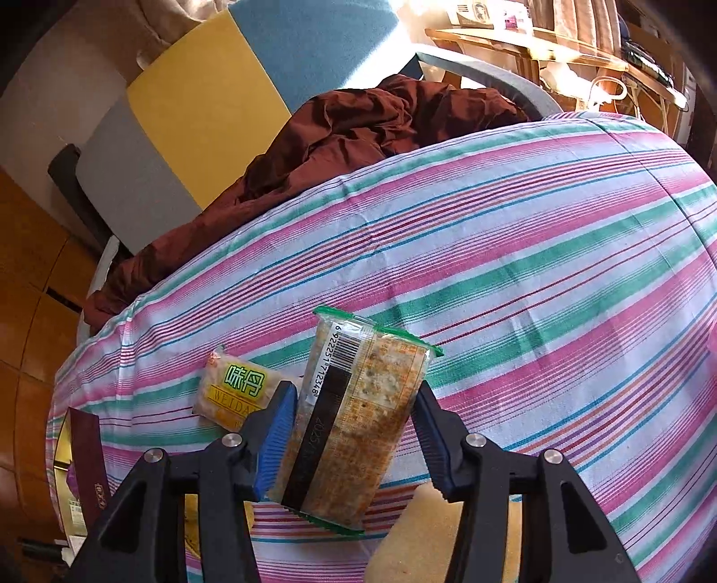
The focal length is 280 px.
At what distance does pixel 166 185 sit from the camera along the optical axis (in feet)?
2.071

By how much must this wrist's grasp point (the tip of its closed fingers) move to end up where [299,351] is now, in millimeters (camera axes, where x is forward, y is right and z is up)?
(54, -37, 10)

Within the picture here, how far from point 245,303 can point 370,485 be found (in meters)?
0.173

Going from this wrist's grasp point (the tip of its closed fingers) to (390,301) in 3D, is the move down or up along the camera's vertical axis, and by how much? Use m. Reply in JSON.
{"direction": "up", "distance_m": 0.044}

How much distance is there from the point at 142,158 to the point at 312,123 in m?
0.626

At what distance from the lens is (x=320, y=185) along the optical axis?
0.265m

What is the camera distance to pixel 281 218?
0.829 feet

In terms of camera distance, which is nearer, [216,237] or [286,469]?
[286,469]

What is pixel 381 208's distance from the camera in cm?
21.3

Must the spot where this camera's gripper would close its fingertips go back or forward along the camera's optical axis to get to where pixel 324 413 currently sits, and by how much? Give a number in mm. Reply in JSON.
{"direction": "back", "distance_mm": 24}

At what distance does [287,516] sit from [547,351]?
18.5cm

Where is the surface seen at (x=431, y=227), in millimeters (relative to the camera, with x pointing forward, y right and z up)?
(189, 58, 62)

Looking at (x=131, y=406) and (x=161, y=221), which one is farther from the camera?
(x=161, y=221)

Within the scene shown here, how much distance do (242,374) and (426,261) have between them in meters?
0.142

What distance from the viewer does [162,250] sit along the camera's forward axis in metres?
0.287

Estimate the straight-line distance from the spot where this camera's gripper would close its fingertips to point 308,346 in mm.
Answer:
62

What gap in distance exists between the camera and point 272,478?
0.076 metres

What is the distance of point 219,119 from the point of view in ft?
1.727

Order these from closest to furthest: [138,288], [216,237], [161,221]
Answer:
1. [216,237]
2. [138,288]
3. [161,221]

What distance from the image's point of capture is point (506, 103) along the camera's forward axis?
0.273 meters

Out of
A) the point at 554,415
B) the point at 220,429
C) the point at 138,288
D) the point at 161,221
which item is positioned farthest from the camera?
the point at 161,221

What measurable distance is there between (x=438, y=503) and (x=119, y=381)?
0.375 metres

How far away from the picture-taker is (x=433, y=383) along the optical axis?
0.145m

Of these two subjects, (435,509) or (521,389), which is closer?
(435,509)

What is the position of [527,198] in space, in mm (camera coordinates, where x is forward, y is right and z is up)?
(170, 136, 90)

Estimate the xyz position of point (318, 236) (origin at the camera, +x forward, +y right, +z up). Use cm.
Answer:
(22.1, -2.8, 6.3)

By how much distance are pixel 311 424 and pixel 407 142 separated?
0.405 m
